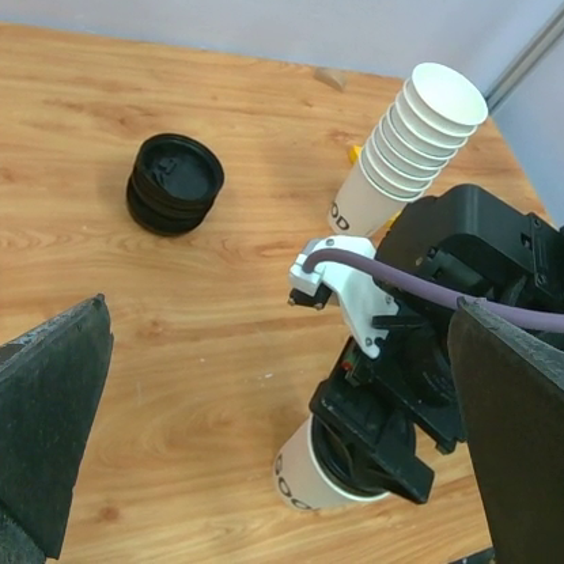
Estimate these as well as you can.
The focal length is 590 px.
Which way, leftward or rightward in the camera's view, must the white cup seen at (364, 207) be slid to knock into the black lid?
leftward
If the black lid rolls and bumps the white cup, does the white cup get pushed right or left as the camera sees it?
right
